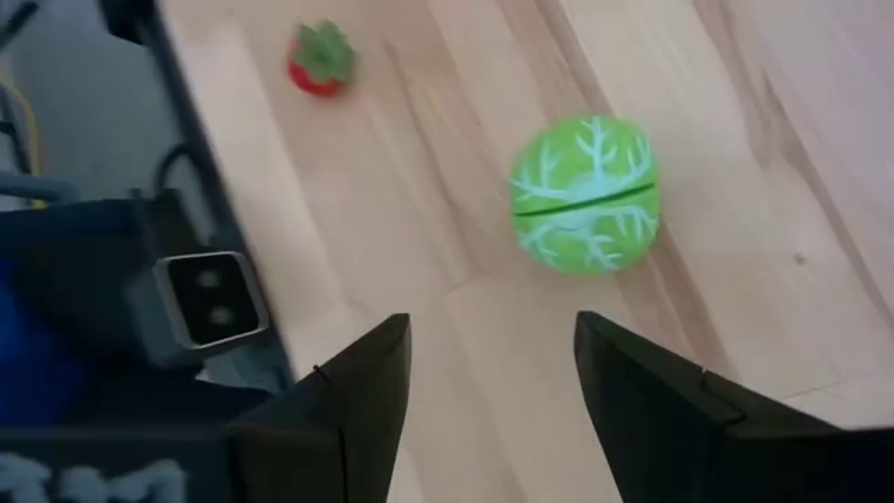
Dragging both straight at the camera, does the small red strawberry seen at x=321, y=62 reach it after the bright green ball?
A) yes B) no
A)
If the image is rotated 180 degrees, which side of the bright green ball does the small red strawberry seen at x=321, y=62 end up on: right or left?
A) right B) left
A)
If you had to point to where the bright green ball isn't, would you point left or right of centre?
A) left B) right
A)
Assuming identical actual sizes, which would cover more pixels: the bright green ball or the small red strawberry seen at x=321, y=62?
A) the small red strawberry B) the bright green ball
B)
